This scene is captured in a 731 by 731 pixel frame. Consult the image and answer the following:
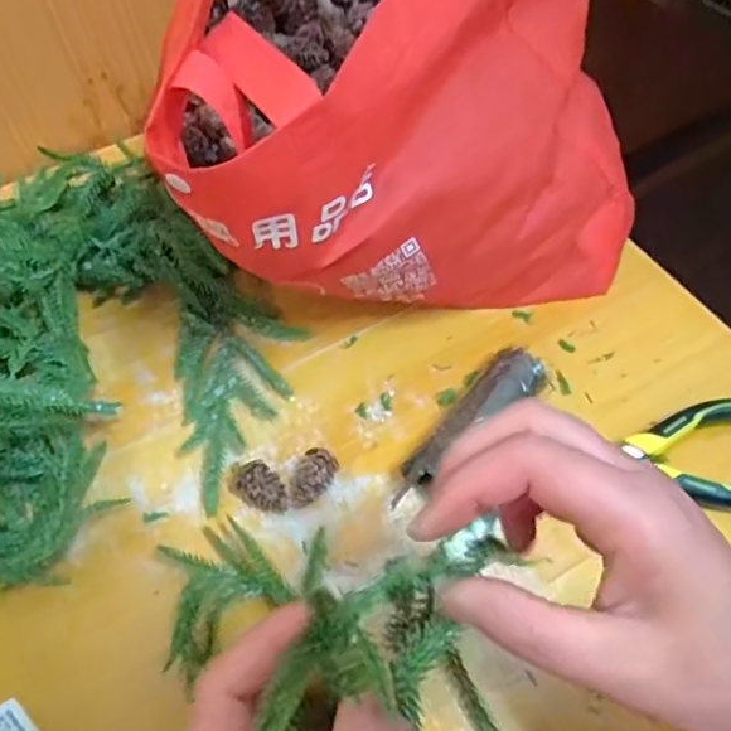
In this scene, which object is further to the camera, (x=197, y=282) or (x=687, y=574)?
(x=197, y=282)

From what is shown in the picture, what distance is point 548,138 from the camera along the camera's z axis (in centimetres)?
43.0

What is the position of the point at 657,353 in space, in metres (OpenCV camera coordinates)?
(0.193, -0.008, 0.469)

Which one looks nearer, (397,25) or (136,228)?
(397,25)

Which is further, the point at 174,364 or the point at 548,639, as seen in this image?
the point at 174,364

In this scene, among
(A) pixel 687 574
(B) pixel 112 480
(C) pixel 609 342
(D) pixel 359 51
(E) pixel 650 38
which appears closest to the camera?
(A) pixel 687 574

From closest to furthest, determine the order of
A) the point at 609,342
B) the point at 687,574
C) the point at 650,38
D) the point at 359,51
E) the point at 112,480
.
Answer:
the point at 687,574 → the point at 359,51 → the point at 112,480 → the point at 609,342 → the point at 650,38

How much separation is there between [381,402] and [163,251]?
183 millimetres

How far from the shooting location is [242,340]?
488 mm

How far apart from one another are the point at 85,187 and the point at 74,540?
0.781 ft

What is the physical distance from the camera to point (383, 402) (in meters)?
0.46

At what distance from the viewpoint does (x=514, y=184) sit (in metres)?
0.42

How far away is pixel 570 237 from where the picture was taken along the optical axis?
1.541 feet

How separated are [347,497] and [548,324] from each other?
0.606ft

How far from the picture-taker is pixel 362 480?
0.42m

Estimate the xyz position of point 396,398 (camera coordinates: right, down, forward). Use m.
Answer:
(0.020, 0.022, 0.456)

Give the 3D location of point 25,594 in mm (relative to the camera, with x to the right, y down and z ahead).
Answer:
(-192, 129, 399)

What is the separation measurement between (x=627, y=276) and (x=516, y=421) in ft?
1.04

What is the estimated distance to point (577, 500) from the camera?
0.20 metres

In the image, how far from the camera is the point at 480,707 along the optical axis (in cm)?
24.6

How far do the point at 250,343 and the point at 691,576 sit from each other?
1.136 ft

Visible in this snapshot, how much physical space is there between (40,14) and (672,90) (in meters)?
0.60

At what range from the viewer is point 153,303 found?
524 mm
